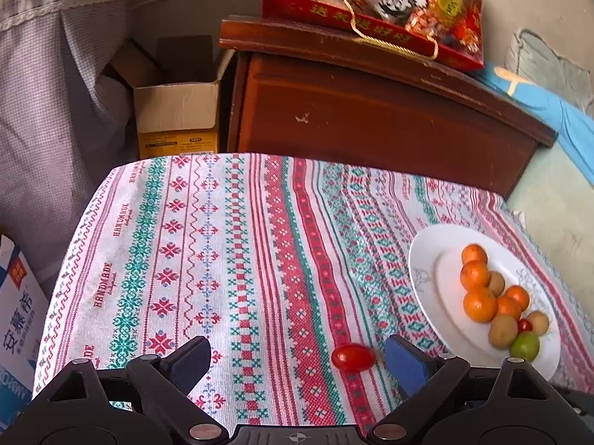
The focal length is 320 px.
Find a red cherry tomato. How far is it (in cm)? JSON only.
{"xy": [352, 357], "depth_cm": 19.6}
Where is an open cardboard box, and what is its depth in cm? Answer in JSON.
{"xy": [176, 108], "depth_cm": 38.1}
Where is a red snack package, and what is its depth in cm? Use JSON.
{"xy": [377, 6], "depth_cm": 36.1}
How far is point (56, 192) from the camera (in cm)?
33.1
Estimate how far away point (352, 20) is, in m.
0.366
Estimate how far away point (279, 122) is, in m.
0.311
